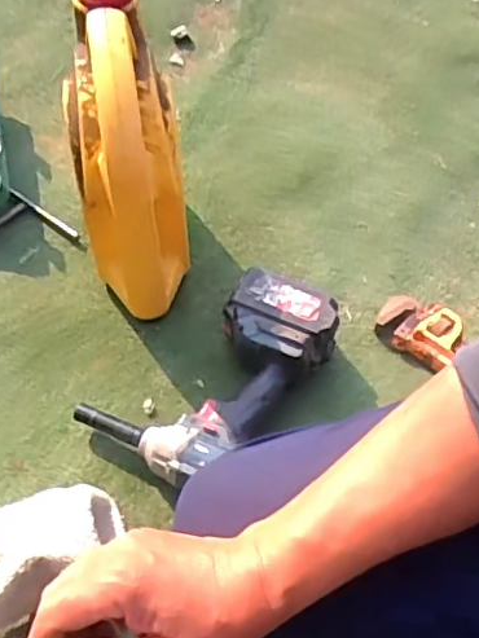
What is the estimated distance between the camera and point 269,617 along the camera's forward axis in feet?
1.322

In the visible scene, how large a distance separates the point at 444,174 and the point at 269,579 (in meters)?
0.780

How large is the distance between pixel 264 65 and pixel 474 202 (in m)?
0.405

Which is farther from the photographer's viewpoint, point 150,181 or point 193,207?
point 193,207

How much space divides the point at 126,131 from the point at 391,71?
64.2 centimetres

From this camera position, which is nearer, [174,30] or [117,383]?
[117,383]

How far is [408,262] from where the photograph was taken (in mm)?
950

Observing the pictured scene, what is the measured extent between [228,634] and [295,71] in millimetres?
970

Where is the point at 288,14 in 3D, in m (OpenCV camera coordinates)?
(0.086, -0.496, 1.262)

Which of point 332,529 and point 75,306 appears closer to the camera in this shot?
point 332,529

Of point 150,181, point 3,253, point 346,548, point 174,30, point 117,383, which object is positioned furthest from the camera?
point 174,30

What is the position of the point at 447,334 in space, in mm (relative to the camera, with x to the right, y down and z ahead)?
(250, 20, 851)

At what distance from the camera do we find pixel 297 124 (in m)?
1.097

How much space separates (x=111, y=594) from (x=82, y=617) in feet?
0.072

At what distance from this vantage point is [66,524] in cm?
68.9

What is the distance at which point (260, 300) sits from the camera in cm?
80.2

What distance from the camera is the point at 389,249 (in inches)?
37.59

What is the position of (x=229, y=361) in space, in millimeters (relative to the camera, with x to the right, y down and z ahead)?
(-9, 53, 860)

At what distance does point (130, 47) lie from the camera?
0.746m

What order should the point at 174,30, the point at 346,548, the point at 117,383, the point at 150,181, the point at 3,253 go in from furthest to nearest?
the point at 174,30
the point at 3,253
the point at 117,383
the point at 150,181
the point at 346,548

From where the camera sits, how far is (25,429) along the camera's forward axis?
800mm

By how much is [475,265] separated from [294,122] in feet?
1.141

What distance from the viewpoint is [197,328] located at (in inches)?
34.08
